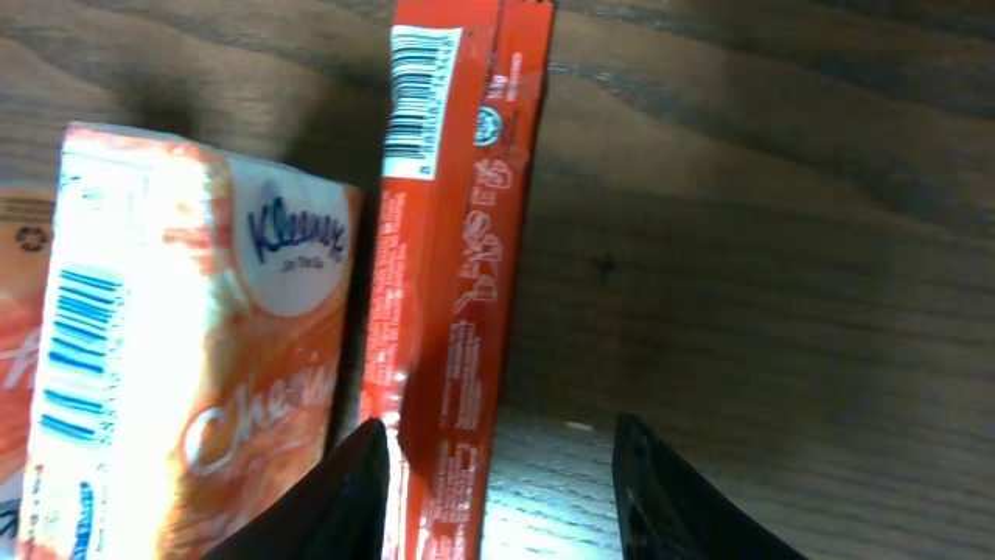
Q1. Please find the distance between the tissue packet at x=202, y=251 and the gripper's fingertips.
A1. Around 0.061 metres, I'd say.

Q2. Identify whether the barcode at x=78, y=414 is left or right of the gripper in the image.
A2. Left, as far as I can tell.

